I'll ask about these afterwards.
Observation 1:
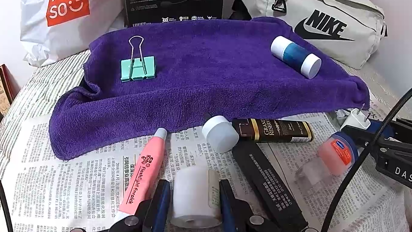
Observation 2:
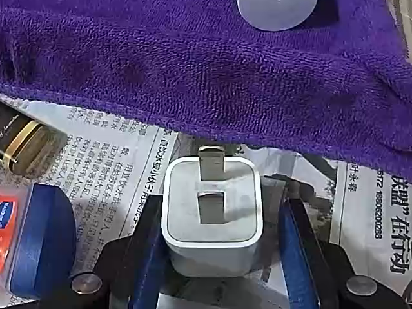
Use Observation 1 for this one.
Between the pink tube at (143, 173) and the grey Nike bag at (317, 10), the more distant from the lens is the grey Nike bag.
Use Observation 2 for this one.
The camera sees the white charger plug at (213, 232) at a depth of 99 millimeters.
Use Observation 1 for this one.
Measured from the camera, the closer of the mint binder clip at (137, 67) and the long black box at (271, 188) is the long black box.
